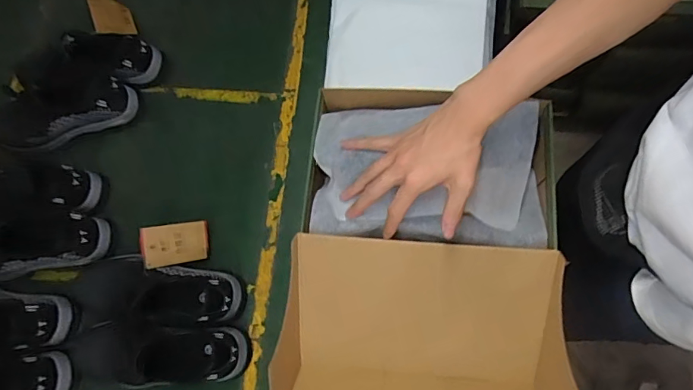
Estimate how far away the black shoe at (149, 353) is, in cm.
70.8
